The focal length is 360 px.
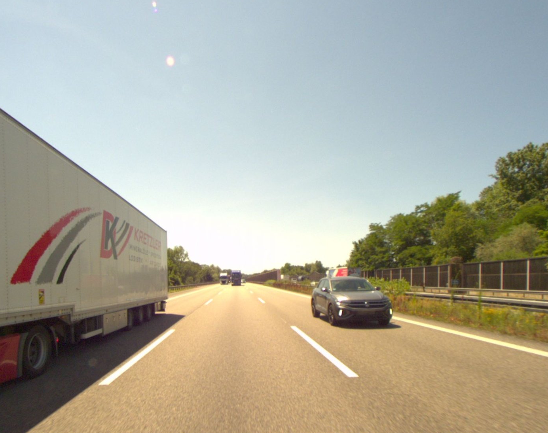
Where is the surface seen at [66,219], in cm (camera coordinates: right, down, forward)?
(-402, 5, 665)

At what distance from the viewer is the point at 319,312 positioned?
1407 centimetres

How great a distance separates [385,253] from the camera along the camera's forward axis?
74850 millimetres

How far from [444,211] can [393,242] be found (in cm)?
960

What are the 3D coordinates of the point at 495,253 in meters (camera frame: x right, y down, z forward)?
(26.81, 4.98, 47.55)

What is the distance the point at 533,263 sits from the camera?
121ft

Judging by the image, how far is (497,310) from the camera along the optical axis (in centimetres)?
1157

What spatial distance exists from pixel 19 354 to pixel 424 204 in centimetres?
7364

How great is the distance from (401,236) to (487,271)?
25.4m

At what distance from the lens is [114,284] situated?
9.03 m

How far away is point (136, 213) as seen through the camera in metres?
11.7

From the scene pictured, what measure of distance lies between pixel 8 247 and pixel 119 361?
132 inches

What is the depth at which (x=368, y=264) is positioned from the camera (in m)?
80.5

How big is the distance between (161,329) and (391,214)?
244 ft

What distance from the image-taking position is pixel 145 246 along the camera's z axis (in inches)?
497

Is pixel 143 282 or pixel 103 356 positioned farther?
pixel 143 282

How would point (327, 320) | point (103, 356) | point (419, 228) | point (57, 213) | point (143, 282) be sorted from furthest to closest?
point (419, 228) → point (327, 320) → point (143, 282) → point (103, 356) → point (57, 213)

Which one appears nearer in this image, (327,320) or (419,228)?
(327,320)

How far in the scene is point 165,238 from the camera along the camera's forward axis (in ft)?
53.8

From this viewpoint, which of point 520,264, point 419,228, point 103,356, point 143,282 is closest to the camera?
point 103,356

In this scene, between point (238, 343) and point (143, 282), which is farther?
point (143, 282)

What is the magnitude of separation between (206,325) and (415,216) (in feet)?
202

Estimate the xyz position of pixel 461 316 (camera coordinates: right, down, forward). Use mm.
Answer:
(6108, 3365, 12256)
